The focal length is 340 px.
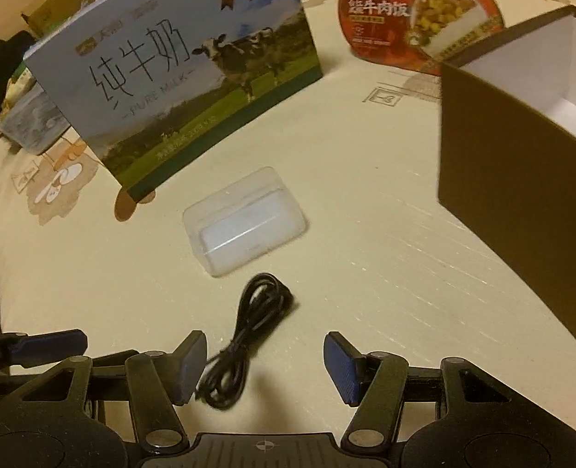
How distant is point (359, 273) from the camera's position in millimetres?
235

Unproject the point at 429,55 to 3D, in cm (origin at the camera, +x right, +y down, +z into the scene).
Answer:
(16.6, -20.8, 33.7)

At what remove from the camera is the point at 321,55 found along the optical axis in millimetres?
434

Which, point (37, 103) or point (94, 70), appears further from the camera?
point (37, 103)

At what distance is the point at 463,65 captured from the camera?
0.548ft

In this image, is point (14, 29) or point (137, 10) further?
point (14, 29)

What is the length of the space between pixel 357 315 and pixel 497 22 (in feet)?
1.07

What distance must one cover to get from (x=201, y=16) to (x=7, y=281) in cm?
42.0

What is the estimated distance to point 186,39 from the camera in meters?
0.28

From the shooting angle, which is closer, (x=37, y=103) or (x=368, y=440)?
(x=368, y=440)

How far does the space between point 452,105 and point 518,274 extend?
0.12 m

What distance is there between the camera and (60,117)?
25.18 inches

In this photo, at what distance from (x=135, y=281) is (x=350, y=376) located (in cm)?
24.6

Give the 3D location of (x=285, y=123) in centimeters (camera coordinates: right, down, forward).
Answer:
(-0.2, -11.8, 35.8)

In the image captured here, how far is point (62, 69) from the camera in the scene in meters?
0.23

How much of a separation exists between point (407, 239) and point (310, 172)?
109 mm

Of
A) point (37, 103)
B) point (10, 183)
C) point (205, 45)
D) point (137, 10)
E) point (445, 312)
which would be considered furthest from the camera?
point (37, 103)

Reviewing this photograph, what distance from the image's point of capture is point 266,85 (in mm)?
361

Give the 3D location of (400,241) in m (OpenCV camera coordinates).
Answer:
(0.081, 0.005, 0.239)

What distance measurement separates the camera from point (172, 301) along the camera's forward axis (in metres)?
0.26

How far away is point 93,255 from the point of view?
32.6cm

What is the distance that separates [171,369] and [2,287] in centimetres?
45.4

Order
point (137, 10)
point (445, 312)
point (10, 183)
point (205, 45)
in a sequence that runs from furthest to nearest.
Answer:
1. point (10, 183)
2. point (205, 45)
3. point (137, 10)
4. point (445, 312)
